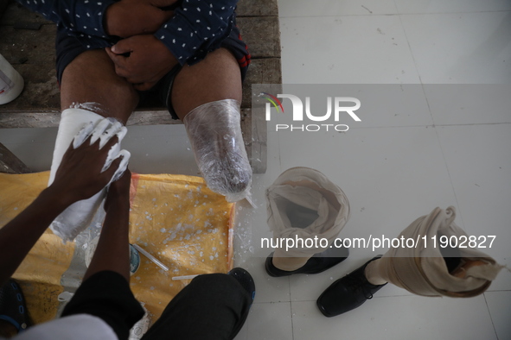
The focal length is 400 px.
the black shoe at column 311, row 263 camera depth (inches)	39.7
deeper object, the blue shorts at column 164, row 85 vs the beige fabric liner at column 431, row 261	blue shorts
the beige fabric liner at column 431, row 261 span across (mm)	160
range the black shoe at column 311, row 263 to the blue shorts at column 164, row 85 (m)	0.556
